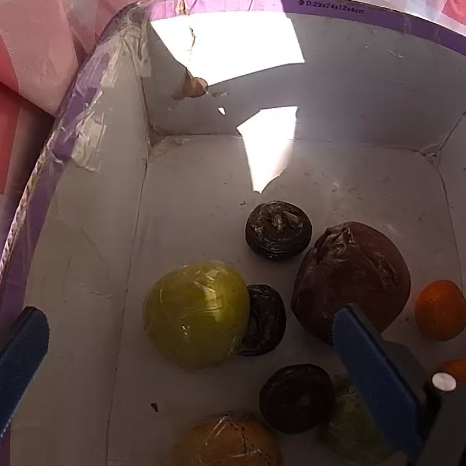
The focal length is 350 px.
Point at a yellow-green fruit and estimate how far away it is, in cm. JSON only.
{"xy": [198, 309], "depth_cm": 16.8}
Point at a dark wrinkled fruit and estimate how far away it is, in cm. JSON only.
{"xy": [299, 395], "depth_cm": 15.9}
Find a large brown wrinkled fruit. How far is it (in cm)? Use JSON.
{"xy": [352, 263], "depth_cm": 15.8}
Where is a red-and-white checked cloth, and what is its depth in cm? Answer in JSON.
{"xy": [21, 7], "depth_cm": 10.4}
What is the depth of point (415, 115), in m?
0.213
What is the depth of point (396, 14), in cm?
15.7
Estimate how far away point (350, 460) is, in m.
0.143
